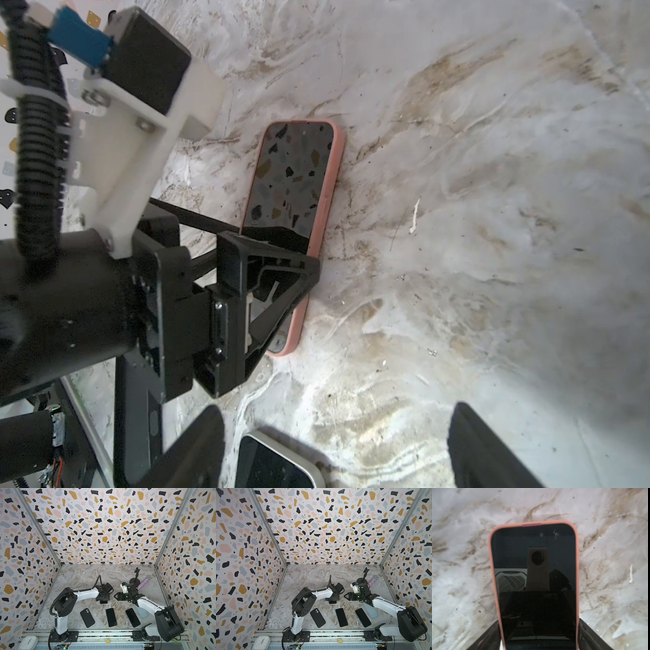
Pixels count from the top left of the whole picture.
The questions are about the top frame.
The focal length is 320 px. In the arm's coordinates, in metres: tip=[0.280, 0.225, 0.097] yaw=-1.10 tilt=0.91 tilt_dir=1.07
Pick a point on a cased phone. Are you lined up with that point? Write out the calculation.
Cased phone: at (291, 178)
Going straight down, the gripper lands at: (430, 381)
Gap right in the picture ≈ -0.083 m
Gap up in the picture ≈ 0.117 m
Picture right, in the arm's axes = (cos(yaw), sin(yaw)) = (cos(-1.10), sin(-1.10)) = (0.454, -0.891)
Picture up, in the arm's axes = (-sin(yaw), cos(yaw)) = (0.891, 0.454)
Move = gap right × picture right + gap up × picture up = -0.083 × (0.454, -0.891) + 0.117 × (0.891, 0.454) = (0.067, 0.127) m
New position = tip + move = (0.280, 0.225) + (0.067, 0.127) = (0.347, 0.352) m
Length of the move = √(0.067² + 0.127²) = 0.144 m
Lined up (within 0.02 m)? 0.144 ≥ 0.02, so no
